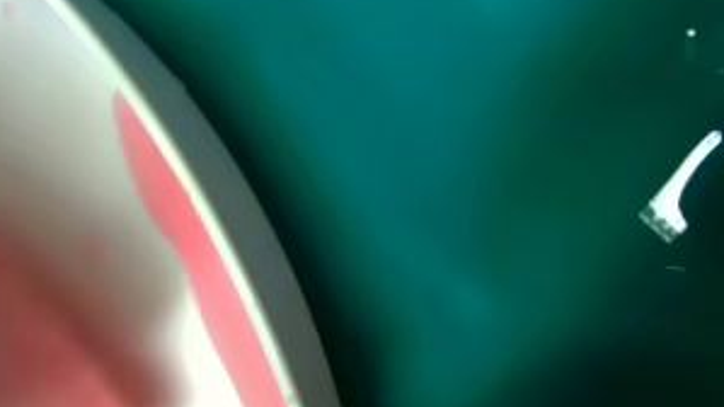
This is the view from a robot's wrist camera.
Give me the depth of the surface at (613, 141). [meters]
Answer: Approx. 0.082 meters.
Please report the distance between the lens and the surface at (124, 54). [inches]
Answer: Approx. 4.2 inches.
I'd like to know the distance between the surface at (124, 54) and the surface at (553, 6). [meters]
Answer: Approx. 0.056 meters.
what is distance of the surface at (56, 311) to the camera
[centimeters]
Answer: Approx. 12.5 centimeters.
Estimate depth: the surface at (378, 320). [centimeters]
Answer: Approx. 9.8 centimeters.
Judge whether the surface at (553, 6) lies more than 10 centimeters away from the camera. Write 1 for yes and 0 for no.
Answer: 0
